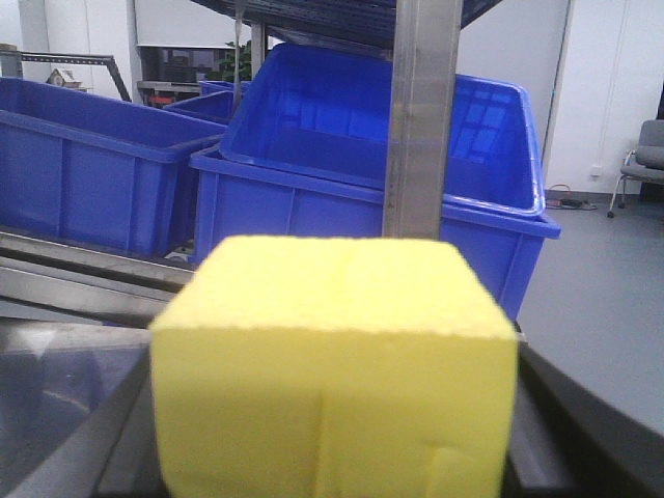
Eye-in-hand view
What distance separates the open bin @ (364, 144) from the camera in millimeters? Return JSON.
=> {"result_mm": 948}
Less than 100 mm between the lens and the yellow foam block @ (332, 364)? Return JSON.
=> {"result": true}
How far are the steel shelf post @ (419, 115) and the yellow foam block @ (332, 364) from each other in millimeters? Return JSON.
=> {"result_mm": 406}
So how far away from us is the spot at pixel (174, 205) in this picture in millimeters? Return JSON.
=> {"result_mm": 703}
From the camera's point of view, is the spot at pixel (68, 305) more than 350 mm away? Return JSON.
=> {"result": true}
